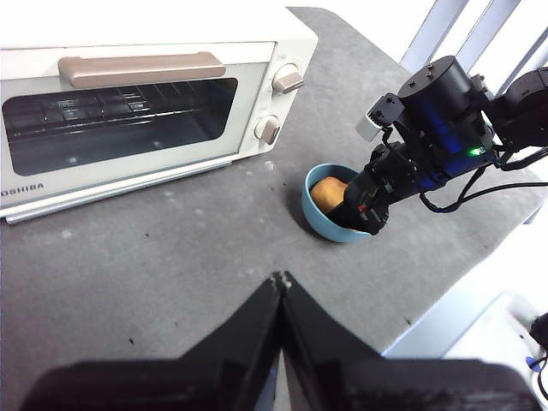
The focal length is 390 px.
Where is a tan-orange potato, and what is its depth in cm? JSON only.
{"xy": [327, 193], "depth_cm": 50.9}
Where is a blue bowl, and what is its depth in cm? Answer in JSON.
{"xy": [320, 225], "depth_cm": 49.7}
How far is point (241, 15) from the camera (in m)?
0.414
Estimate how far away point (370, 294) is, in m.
0.492
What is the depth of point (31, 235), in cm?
39.7
